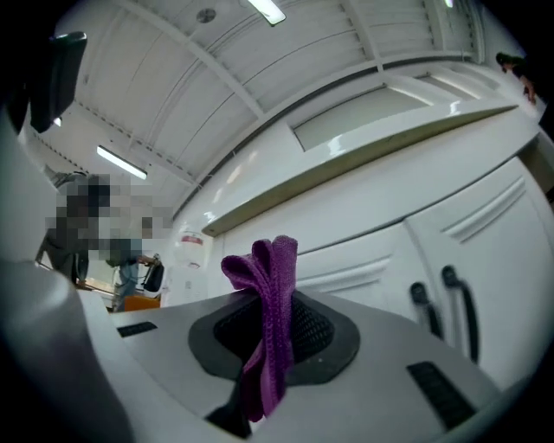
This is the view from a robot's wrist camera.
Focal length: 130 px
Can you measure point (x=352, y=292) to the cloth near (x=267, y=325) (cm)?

9.2 cm

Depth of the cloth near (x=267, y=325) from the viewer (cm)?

7.9 cm

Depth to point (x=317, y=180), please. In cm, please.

18.0 cm

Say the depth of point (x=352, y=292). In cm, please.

11.5 cm

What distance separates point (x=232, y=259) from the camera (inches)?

3.6 in

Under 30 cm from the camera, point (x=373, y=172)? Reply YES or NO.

YES

